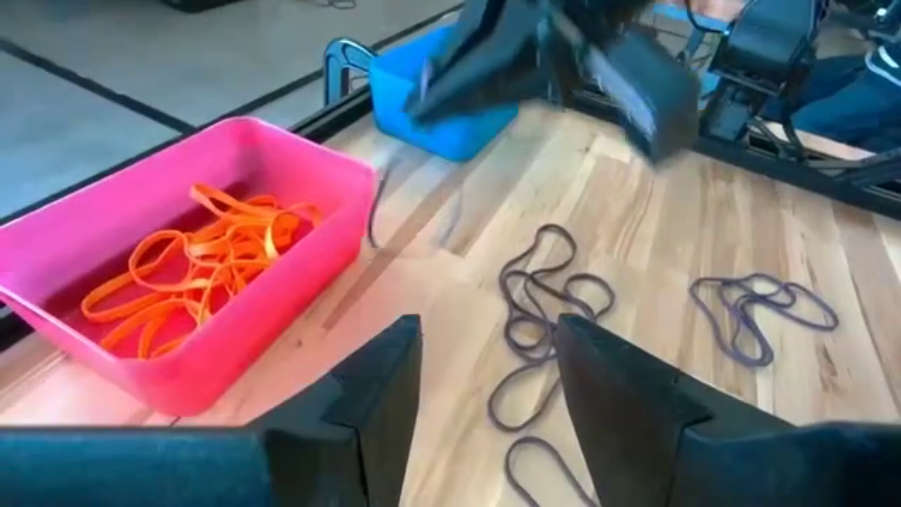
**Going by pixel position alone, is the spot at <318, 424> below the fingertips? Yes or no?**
Yes.

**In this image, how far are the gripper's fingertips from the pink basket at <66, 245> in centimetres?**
About 27.3 centimetres.

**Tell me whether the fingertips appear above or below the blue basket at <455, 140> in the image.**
Below.

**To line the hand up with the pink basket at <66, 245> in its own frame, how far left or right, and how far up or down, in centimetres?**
Left: 23.0 centimetres and down: 2.6 centimetres.

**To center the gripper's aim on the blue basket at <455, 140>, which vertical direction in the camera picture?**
Up.

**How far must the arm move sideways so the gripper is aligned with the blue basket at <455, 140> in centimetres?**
Left: 1.0 centimetres.

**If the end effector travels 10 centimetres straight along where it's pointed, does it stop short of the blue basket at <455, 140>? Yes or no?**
Yes.

